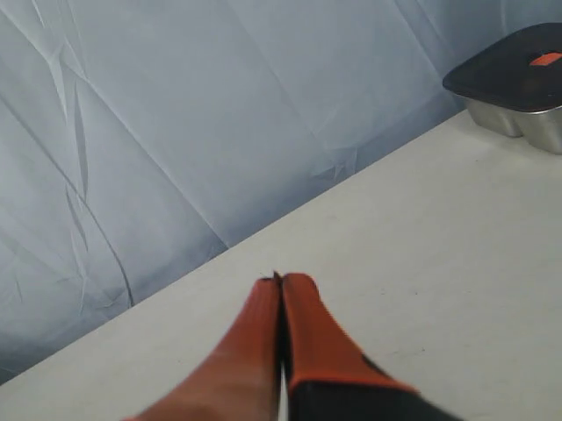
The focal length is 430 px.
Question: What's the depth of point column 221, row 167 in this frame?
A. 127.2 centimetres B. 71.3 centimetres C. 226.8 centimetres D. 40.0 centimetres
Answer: B.

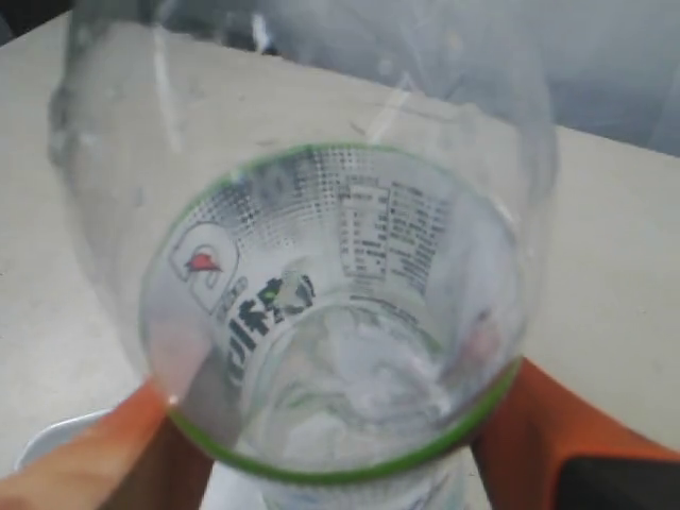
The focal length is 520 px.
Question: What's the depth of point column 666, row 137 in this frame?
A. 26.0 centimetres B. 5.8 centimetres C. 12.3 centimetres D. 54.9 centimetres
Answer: D.

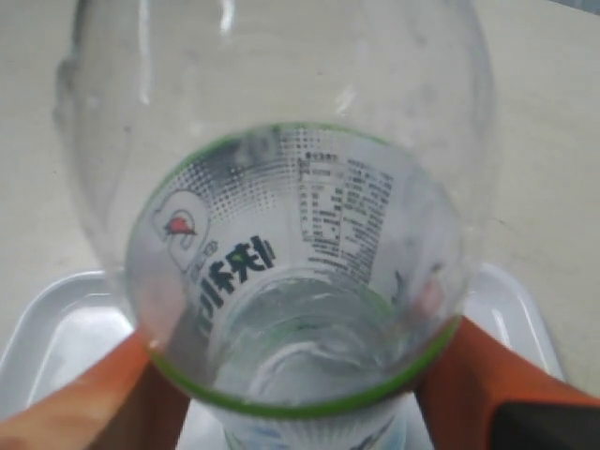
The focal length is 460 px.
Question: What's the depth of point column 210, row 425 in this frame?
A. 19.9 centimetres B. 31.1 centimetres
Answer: A.

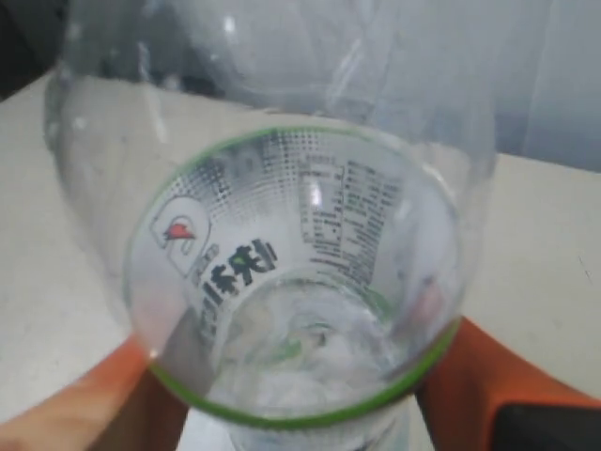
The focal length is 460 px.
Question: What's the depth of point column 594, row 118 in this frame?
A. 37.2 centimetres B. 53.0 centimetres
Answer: B.

